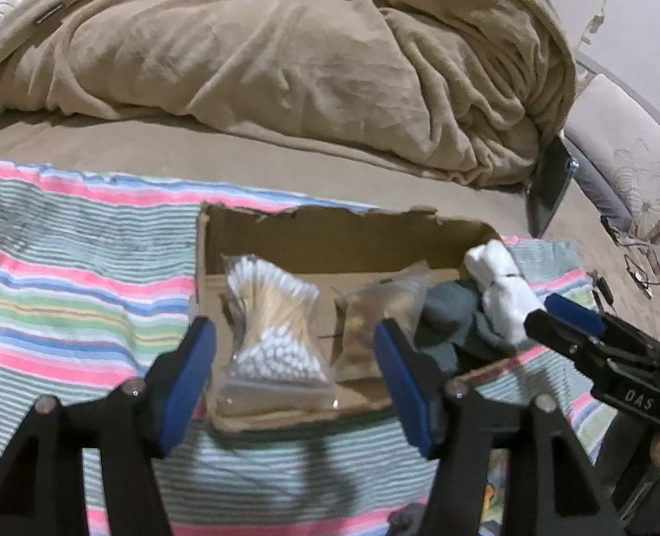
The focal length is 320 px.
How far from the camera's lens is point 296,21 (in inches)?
12.75

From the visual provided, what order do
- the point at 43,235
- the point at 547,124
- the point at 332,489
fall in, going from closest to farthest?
1. the point at 332,489
2. the point at 43,235
3. the point at 547,124

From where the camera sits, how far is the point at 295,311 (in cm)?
19.2

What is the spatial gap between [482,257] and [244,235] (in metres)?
0.178

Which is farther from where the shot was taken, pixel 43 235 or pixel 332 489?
pixel 43 235

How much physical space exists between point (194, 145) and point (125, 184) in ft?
0.455

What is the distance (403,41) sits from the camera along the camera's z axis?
1.272ft

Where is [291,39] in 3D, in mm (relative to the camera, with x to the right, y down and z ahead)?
(-39, -282, 324)

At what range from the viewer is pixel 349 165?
42.2cm

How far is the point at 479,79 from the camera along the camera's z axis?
0.402 metres

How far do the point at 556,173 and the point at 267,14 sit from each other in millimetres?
556

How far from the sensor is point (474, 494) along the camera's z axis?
0.159 feet

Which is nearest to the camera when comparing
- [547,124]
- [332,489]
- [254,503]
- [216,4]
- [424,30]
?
[254,503]

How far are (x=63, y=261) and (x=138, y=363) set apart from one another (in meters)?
0.115

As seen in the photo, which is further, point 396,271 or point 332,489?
point 396,271

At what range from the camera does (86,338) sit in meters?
0.162

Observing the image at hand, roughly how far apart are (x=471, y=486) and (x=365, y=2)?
610 millimetres

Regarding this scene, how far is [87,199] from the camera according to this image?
21.1 centimetres

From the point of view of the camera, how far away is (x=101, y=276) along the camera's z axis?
0.675ft

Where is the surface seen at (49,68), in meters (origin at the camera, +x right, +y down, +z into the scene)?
(-0.337, -0.241, 0.219)

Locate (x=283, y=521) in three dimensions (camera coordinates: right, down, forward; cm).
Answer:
(-2.2, 15.5, 15.0)

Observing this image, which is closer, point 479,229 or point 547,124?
point 479,229

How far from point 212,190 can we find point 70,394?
0.199m
